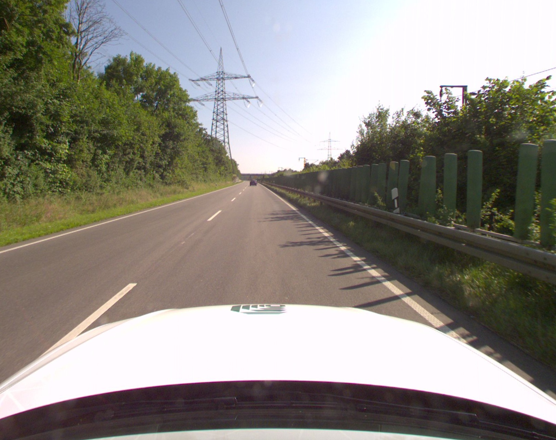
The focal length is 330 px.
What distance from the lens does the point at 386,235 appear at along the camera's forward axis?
8.30 metres

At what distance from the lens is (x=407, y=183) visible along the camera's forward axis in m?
8.12

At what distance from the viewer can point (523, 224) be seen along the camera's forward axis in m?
4.49

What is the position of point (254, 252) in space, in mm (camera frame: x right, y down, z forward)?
(-533, 651, 7183)

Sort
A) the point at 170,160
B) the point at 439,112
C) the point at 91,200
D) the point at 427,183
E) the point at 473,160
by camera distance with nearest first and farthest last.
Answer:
the point at 473,160
the point at 427,183
the point at 439,112
the point at 91,200
the point at 170,160

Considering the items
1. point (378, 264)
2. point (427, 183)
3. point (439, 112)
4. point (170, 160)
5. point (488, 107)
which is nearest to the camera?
point (378, 264)

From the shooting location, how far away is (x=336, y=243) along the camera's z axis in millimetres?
8129

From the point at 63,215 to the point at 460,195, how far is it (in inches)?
567

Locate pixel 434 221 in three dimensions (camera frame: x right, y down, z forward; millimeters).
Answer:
(2792, -7, 6289)

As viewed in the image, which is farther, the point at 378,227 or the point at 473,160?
the point at 378,227

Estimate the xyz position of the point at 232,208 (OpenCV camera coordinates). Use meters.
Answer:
(-2.47, -0.61, 17.63)

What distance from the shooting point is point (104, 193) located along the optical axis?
1944 centimetres

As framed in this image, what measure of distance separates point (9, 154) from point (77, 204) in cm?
330

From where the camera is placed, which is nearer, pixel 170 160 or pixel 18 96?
pixel 18 96

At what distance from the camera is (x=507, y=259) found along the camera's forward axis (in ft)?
14.1

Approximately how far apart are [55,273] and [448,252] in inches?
260

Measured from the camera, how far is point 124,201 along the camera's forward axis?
64.8 ft

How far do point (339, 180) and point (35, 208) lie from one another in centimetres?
1255

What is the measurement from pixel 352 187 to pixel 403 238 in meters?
4.49

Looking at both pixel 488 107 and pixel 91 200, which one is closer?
pixel 488 107

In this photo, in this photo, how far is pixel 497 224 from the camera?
483 centimetres

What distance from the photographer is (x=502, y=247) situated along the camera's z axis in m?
4.32

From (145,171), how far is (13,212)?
19286 millimetres
